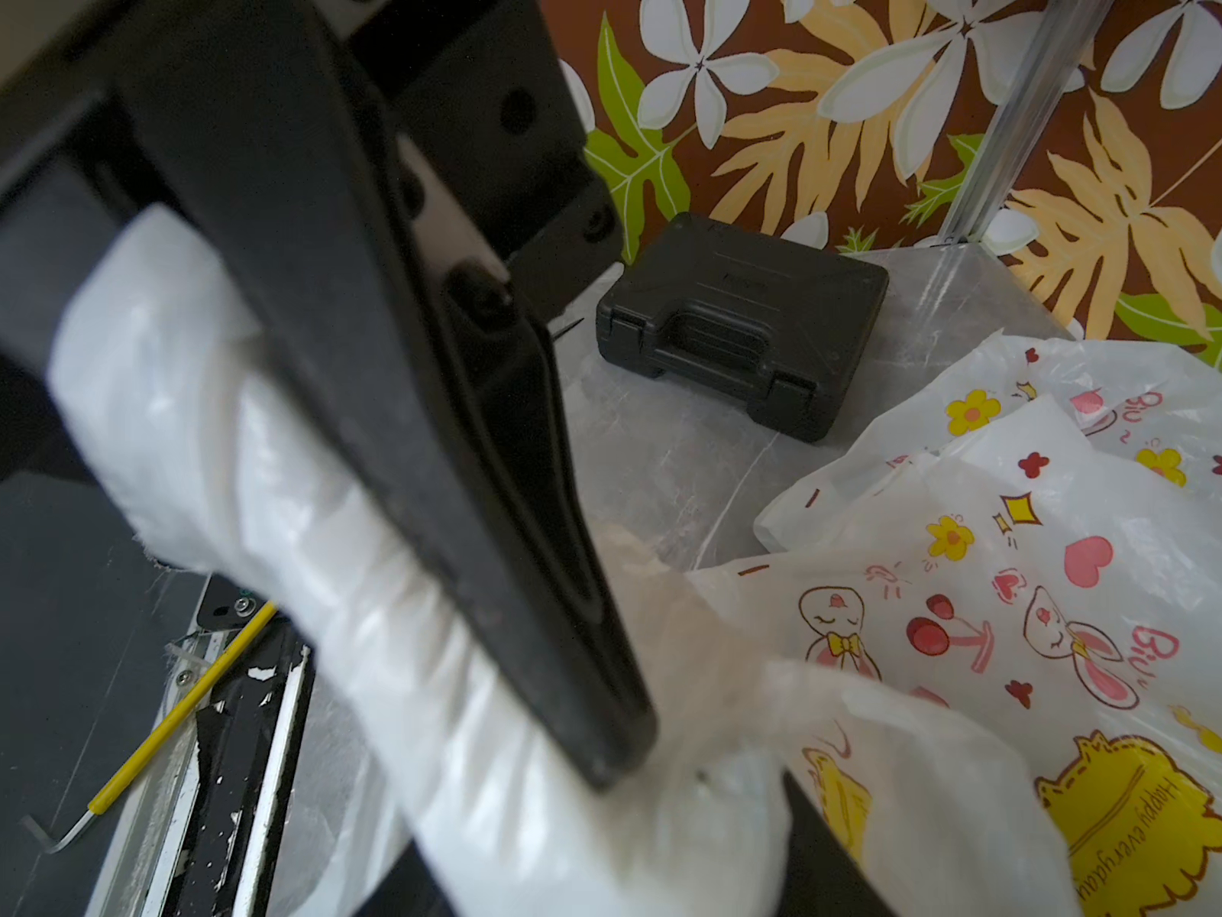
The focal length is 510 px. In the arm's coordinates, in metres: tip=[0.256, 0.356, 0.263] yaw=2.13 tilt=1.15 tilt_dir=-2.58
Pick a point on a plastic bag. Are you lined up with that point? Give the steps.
Plastic bag: at (1091, 575)
Going straight down, the gripper lands at: (622, 858)
Error right in the image ≈ 0.278 m
Error up in the image ≈ 0.123 m
Image right, in the arm's axes = (cos(yaw), sin(yaw)) = (cos(2.13), sin(2.13)) = (-0.531, 0.848)
Image up, in the arm's axes = (-sin(yaw), cos(yaw)) = (-0.848, -0.531)
Move = error right × image right + error up × image up = 0.278 × (-0.531, 0.848) + 0.123 × (-0.848, -0.531) = (-0.252, 0.170) m
New position = tip + move = (0.256, 0.356) + (-0.252, 0.170) = (0.004, 0.526) m
Length of the move = √((-0.252)² + 0.170²) = 0.304 m
Lined up (within 0.02 m)? 0.304 ≥ 0.02, so no
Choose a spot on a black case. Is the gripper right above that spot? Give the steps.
Black case: at (740, 310)
Going straight down, the gripper lands at: (622, 858)
Error right in the image ≈ 0.106 m
Error up in the image ≈ 0.368 m
Image right, in the arm's axes = (cos(yaw), sin(yaw)) = (cos(2.13), sin(2.13)) = (-0.531, 0.848)
Image up, in the arm's axes = (-sin(yaw), cos(yaw)) = (-0.848, -0.531)
Move = error right × image right + error up × image up = 0.106 × (-0.531, 0.848) + 0.368 × (-0.848, -0.531) = (-0.368, -0.106) m
New position = tip + move = (0.256, 0.356) + (-0.368, -0.106) = (-0.112, 0.250) m
Length of the move = √((-0.368)² + (-0.106)²) = 0.383 m
Lined up (within 0.02 m)? 0.383 ≥ 0.02, so no
